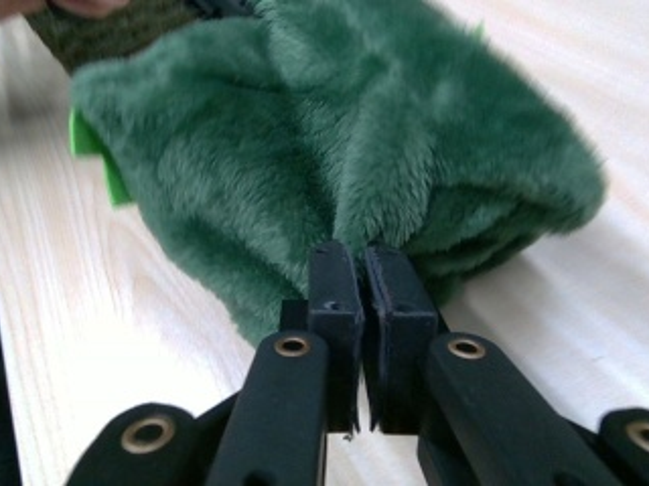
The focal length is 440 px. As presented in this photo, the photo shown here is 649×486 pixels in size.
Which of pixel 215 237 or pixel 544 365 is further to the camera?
pixel 544 365

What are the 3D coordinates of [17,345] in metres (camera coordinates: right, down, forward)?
(-0.142, 0.047, 0.198)

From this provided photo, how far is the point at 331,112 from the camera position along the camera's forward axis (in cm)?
11.4

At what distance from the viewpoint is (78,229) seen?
0.763 feet

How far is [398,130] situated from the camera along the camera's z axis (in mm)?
101

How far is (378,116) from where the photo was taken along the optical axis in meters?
0.103

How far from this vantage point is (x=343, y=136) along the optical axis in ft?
0.356

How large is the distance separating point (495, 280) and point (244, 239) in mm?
101

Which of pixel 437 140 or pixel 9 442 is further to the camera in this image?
pixel 9 442

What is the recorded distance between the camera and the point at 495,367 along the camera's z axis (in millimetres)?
65

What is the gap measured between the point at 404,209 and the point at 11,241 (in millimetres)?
238

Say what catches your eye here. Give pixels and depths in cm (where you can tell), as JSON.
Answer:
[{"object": "bright green tag", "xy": [96, 152]}, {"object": "fur", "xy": [337, 130], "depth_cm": 11.0}]

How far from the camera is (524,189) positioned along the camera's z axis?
10.4 cm

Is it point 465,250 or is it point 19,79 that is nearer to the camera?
point 465,250

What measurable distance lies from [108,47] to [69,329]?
21.7cm

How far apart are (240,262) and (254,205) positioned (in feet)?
0.064

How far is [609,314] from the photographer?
152 millimetres

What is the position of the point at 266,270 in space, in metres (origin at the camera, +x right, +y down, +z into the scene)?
(-0.015, 0.007, 0.117)
